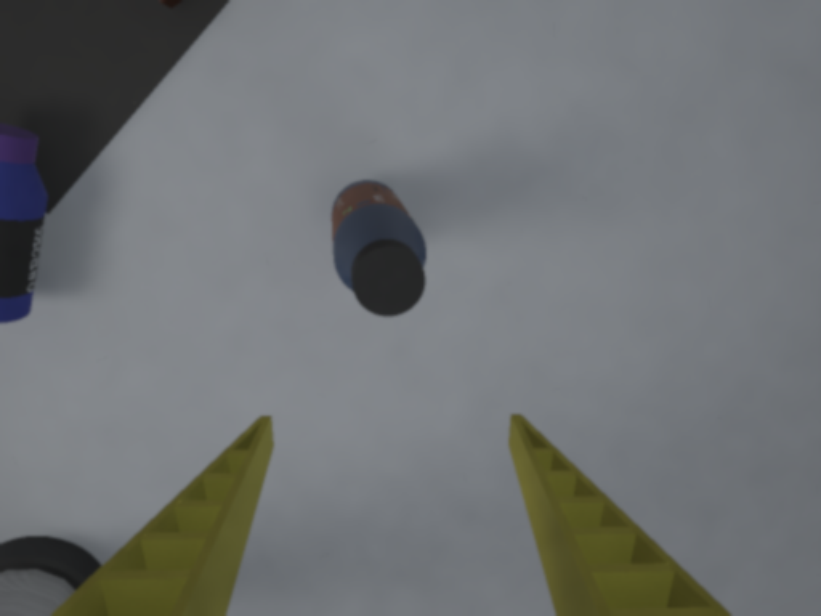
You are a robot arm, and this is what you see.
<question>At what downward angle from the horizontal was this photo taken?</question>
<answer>about 68°</answer>
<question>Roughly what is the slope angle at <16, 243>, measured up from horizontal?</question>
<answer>about 54°</answer>
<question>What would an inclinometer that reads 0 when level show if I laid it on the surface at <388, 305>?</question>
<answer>about 0°</answer>
